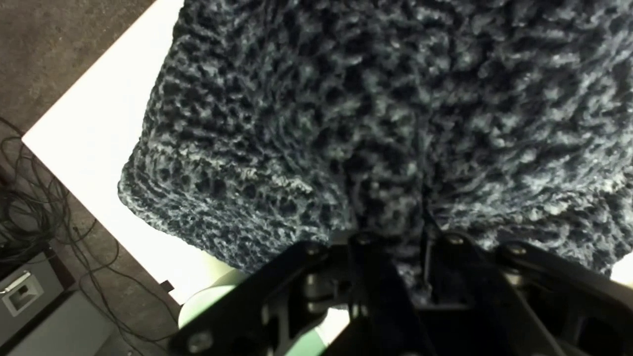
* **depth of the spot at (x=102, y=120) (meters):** 0.411
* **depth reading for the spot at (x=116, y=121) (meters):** 0.409
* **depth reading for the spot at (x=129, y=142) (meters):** 0.420
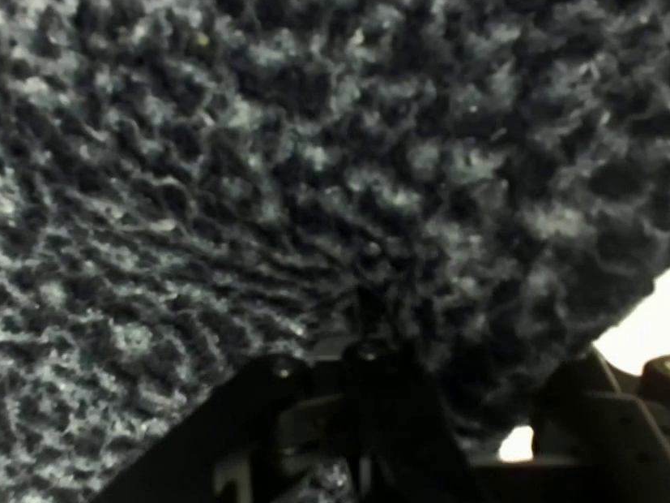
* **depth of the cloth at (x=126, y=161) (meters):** 0.145
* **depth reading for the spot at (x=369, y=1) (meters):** 0.118
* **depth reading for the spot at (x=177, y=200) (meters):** 0.147
